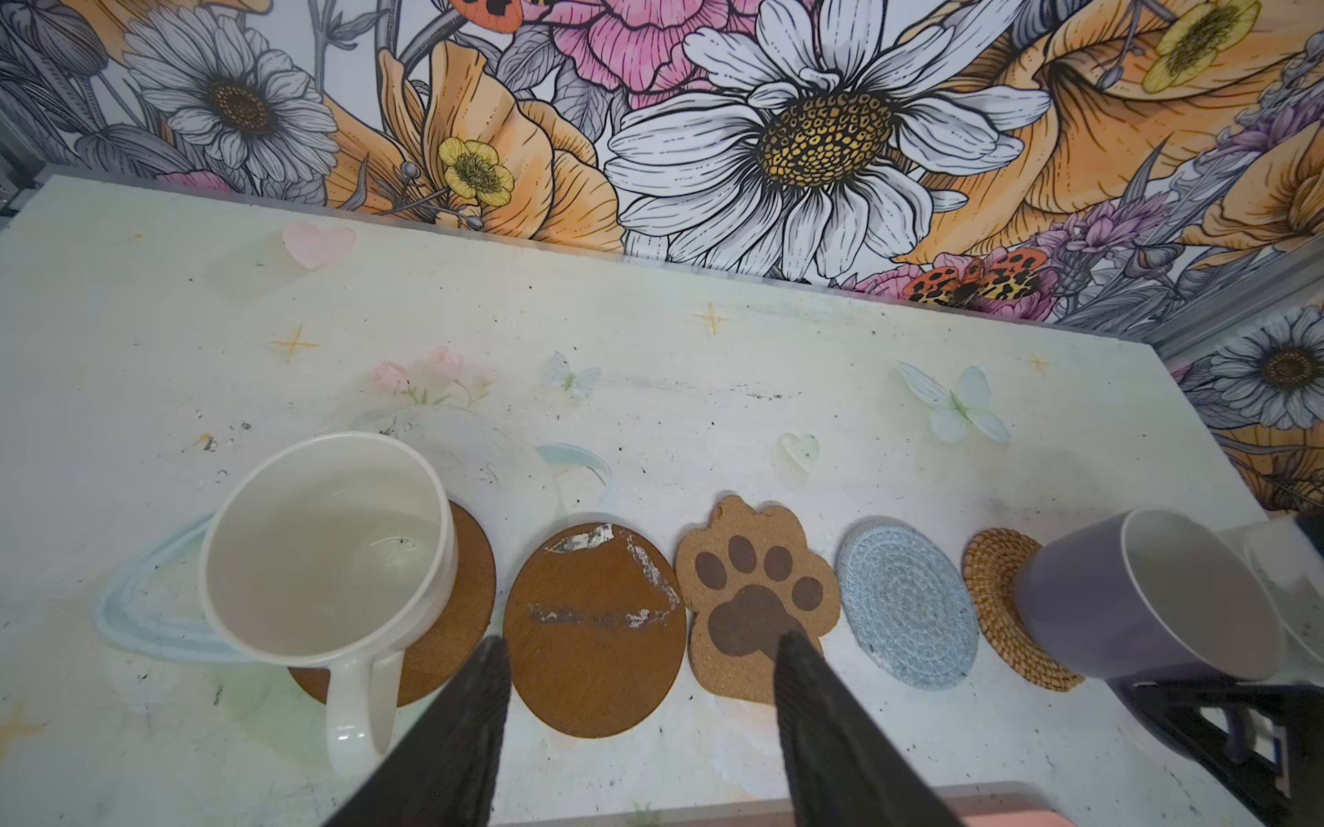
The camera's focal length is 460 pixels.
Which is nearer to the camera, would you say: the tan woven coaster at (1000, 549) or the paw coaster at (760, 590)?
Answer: the paw coaster
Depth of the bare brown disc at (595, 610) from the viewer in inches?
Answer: 10.8 in
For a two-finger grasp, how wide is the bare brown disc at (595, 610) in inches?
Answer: 4.2 in
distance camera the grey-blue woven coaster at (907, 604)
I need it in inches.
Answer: 12.9 in
